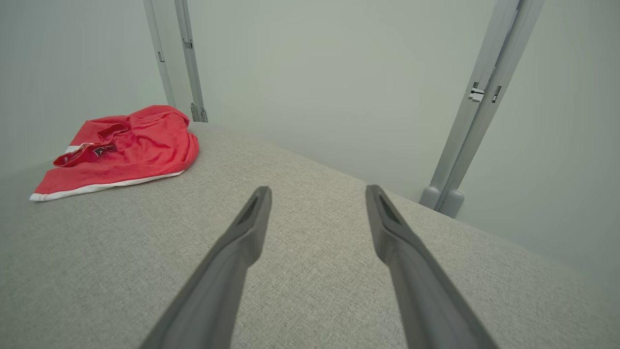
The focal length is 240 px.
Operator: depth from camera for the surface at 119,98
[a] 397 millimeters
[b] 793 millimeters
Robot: b
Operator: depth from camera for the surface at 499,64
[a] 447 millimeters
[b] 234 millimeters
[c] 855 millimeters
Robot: a
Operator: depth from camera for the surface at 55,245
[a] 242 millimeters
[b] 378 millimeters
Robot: a
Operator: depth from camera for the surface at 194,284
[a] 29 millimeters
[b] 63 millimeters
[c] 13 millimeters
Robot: b
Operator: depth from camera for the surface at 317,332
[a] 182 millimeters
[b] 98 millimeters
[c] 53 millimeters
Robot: a
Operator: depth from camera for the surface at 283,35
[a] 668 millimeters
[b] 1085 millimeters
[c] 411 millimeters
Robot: a
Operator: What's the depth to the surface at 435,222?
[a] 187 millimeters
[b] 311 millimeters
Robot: b
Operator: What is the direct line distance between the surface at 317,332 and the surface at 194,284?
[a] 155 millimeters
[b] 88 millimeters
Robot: a
